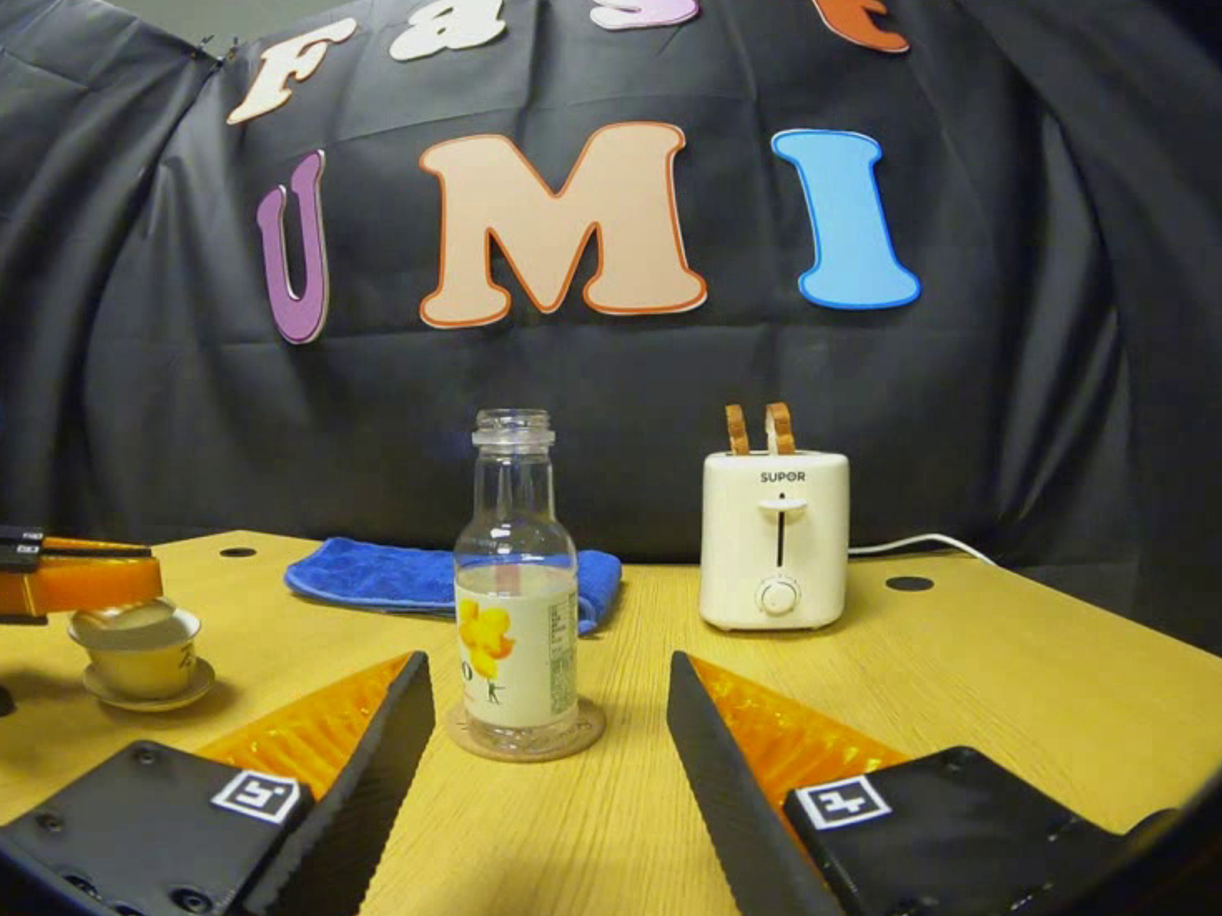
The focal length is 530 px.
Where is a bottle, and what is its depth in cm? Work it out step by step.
Pixel: (511, 554)
Edge pixels: (455, 584), (576, 580)
Apparent size = √((576 − 455)² + (584 − 580)²) = 121 px
Real size ≈ 5.6 cm
Distance from the camera = focal length × real size / apparent size = 530 × 5.6 / 121 = 24.5 cm
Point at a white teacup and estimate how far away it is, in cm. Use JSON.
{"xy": [135, 637], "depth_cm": 20.8}
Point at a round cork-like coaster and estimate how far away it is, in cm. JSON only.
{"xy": [586, 723], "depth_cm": 26.5}
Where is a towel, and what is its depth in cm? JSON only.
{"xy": [356, 574], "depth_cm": 51.6}
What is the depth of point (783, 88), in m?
0.558
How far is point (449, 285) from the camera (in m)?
0.682
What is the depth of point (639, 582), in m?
0.585
